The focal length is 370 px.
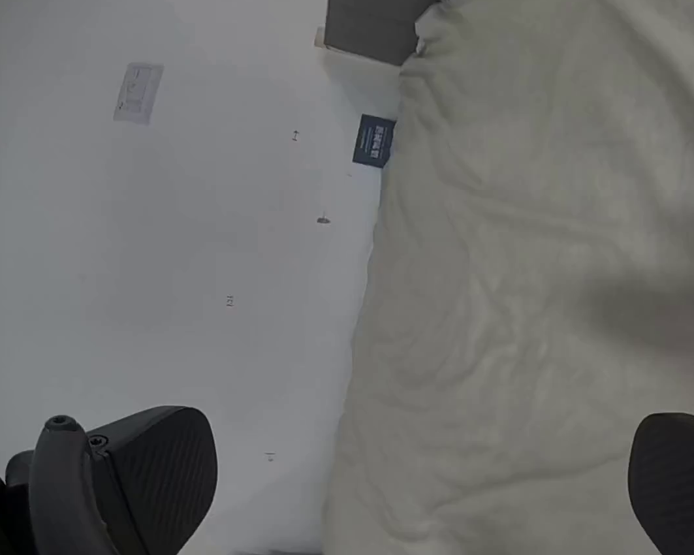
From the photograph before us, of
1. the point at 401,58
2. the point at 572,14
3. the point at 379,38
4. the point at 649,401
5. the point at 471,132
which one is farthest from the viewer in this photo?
the point at 401,58

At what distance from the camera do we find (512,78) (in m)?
0.39

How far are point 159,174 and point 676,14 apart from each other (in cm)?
141.7

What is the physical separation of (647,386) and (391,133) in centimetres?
121.8

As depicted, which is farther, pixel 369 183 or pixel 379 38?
pixel 369 183

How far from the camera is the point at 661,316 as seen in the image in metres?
0.18

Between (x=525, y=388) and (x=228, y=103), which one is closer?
(x=525, y=388)

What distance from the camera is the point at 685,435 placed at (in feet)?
0.17

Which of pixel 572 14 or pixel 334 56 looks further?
pixel 334 56

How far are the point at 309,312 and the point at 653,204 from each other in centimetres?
121.6

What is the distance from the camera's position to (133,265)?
4.131 ft

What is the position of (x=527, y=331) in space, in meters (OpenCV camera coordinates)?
(0.176, 0.057, 0.335)

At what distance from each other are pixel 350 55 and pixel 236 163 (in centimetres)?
55.5

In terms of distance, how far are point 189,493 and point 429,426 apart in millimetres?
505

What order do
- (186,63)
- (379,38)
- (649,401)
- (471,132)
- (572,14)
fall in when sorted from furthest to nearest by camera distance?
(186,63) > (379,38) > (471,132) > (572,14) > (649,401)

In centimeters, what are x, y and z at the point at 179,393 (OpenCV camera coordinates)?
(-67.5, 46.2, 136.2)

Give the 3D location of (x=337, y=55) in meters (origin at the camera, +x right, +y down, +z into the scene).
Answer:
(-0.066, -0.793, 1.183)

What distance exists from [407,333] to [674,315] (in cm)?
53.3

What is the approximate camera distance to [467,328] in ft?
1.50

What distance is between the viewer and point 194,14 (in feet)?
3.63

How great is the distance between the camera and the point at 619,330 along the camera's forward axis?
0.22 meters

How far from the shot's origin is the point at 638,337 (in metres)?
0.20

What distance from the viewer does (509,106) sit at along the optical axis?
39.3cm
